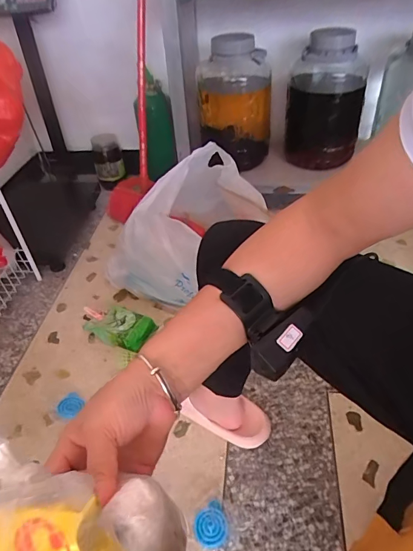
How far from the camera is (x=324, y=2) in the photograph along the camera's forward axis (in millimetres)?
1166

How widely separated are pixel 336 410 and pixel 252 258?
1.792 ft

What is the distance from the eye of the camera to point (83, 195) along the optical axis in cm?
139.7

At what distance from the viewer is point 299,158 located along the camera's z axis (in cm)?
128.2

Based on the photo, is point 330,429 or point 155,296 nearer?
point 330,429

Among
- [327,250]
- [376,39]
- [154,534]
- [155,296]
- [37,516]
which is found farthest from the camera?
[376,39]

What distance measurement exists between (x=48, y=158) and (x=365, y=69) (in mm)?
1226

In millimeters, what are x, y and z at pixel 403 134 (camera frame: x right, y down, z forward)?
(138, -99, 275)

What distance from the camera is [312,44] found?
1133 millimetres

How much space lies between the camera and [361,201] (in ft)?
1.063

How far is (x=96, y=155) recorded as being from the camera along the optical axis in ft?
5.842

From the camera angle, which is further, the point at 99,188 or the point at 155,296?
the point at 99,188

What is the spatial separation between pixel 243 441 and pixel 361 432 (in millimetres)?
224

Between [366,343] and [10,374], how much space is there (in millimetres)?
793

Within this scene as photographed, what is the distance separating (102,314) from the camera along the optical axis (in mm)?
971

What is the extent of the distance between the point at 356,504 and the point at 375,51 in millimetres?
1238

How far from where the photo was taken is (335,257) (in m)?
0.384

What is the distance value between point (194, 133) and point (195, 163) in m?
0.506

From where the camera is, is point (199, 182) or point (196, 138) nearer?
point (199, 182)

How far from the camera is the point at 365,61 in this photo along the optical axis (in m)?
1.137

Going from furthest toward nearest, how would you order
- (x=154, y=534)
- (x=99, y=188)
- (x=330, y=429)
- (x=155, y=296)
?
1. (x=99, y=188)
2. (x=155, y=296)
3. (x=330, y=429)
4. (x=154, y=534)

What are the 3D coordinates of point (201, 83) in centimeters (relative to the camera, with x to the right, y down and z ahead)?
(-1.7, -64.6, 132.4)

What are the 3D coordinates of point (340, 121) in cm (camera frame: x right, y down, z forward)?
(40.4, -46.4, 118.3)
